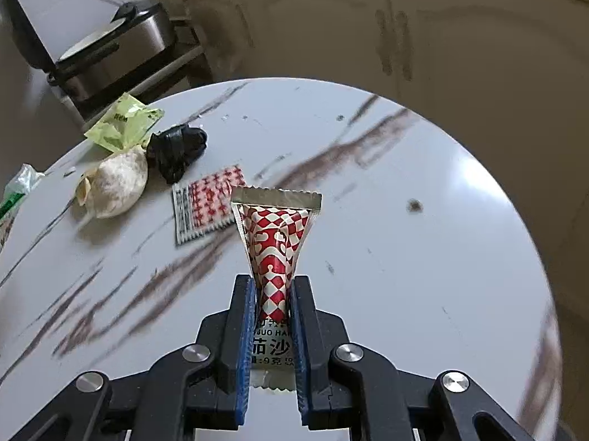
A horizontal line sweeps up the photo from the bottom edge. Which of the flat red-checked sachet located at (210, 204) or the lime-green packet located at (123, 121) does it touch first? the flat red-checked sachet
Measuring sideways from the pale wrapper, which edge of the frame, right or left, could a ruler reach only in the longest distance? right
Scanning the photo from its right edge to its left, does the centre come after or before the pale wrapper? before
